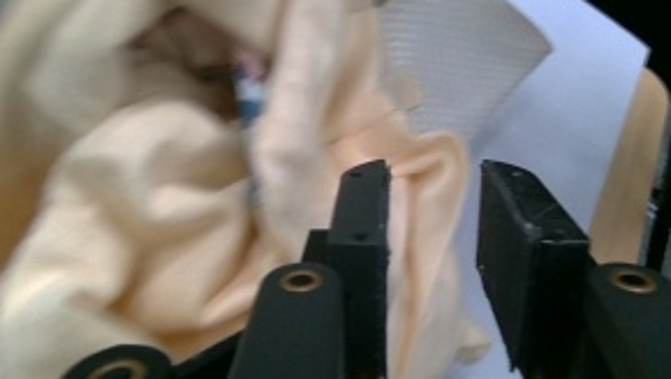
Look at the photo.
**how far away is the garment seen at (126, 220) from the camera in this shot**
11.0 centimeters.

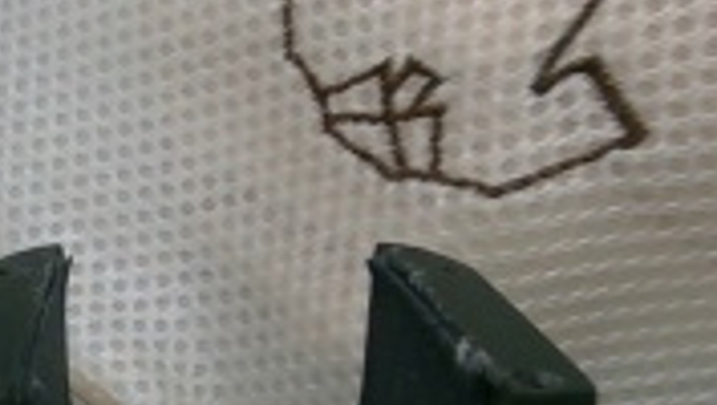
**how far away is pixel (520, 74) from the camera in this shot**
15.3 centimeters.

